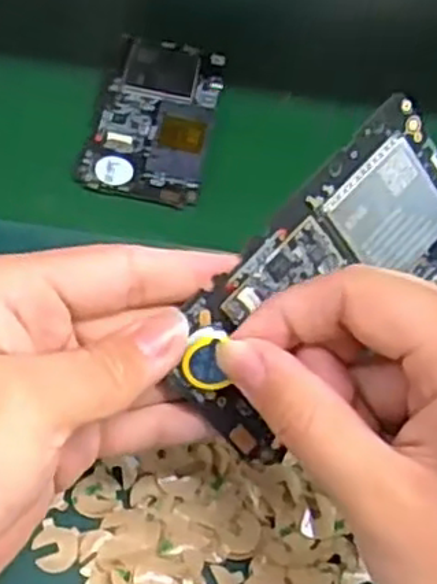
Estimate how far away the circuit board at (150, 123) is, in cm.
44.9
